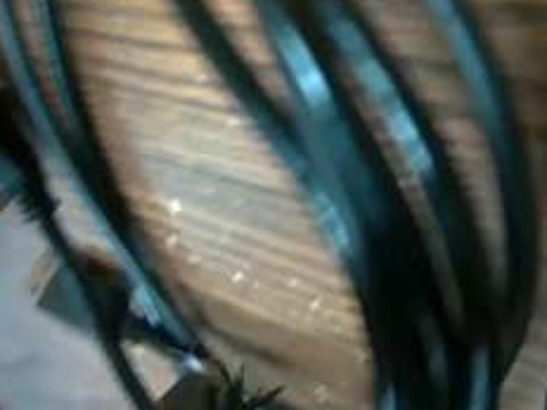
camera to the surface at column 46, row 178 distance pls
About 0.199 m.
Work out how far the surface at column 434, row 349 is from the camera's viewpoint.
About 0.104 m.
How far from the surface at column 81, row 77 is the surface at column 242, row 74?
About 0.055 m.
